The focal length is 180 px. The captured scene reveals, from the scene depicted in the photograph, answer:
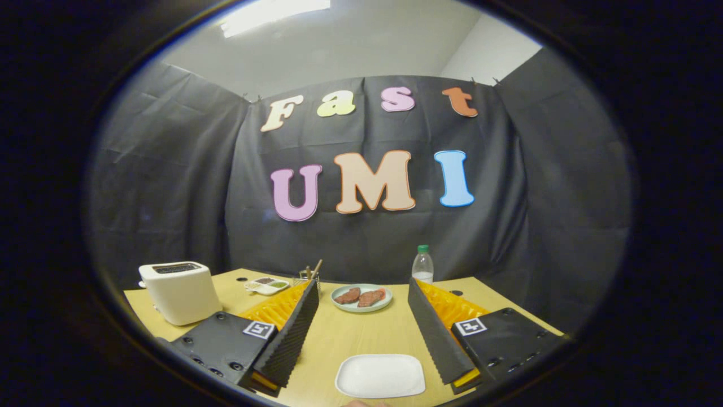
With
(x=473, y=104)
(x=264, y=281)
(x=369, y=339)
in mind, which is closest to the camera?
(x=369, y=339)

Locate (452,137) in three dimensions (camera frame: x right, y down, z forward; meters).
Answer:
(0.482, -0.478, 0.892)

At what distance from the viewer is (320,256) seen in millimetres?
909

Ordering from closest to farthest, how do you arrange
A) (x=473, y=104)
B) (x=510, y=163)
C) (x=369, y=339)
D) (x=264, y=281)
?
(x=369, y=339)
(x=264, y=281)
(x=510, y=163)
(x=473, y=104)

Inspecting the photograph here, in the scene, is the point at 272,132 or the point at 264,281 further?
the point at 272,132

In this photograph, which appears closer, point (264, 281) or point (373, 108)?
point (264, 281)

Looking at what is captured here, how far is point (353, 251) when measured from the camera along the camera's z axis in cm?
89.4

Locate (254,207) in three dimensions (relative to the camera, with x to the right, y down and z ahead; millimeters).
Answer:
(-665, -21, 955)

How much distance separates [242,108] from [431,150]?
4.623ft

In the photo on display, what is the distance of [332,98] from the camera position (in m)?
1.026

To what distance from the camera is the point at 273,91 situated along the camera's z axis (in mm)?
1109

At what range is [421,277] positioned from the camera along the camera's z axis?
49.4cm

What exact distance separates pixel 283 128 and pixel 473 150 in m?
1.183

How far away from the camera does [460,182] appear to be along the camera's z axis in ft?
2.810

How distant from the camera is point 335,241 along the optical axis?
91.0 cm

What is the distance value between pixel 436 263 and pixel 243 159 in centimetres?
135.3

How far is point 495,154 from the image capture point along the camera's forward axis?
2.648 ft

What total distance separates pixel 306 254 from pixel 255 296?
0.410 metres

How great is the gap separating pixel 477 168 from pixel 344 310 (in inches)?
38.27

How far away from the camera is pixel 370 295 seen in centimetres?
57.1

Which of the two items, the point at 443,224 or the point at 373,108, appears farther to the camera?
the point at 373,108

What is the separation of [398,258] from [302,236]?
0.510m

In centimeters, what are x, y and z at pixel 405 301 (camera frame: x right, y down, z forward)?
(13.2, 34.9, 54.9)
